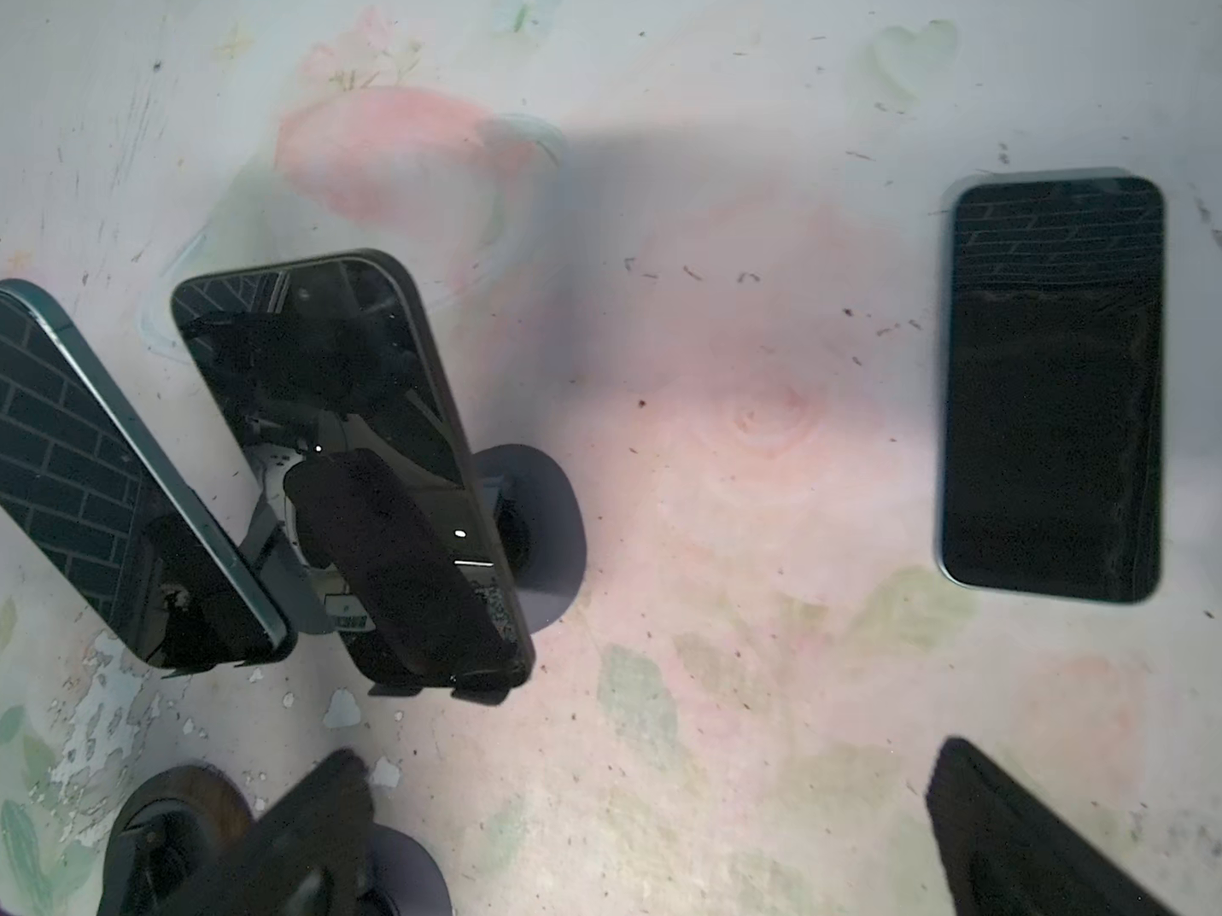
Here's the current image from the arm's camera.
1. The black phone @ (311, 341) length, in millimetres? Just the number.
147
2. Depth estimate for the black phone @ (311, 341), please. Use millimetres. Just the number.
155
